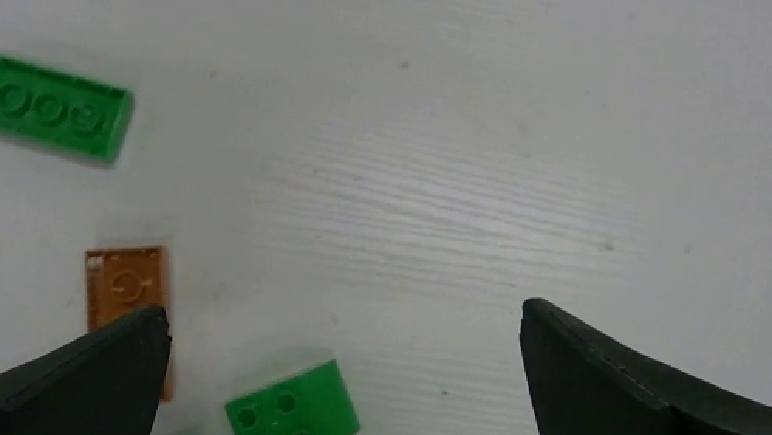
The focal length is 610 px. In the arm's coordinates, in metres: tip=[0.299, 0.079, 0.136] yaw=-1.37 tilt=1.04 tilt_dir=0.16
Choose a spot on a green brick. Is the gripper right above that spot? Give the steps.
Green brick: pixel (47, 107)
Going straight down, the gripper lands at: (336, 326)
Error right in the picture ≈ -0.124 m
Error up in the picture ≈ 0.094 m
Picture right, in the arm's axes = (cos(yaw), sin(yaw)) = (cos(-1.37), sin(-1.37)) = (0.199, -0.980)
Picture up, in the arm's axes = (-sin(yaw), cos(yaw)) = (0.980, 0.199)
Move = error right · picture right + error up · picture up = -0.124 · (0.199, -0.980) + 0.094 · (0.980, 0.199) = (0.067, 0.140) m
Goal = tip + move = (0.299, 0.079) + (0.067, 0.140) = (0.366, 0.219) m
Length of the move = √(0.067² + 0.140²) = 0.155 m
Lined up (within 0.02 m)? 0.155 ≥ 0.02, so no
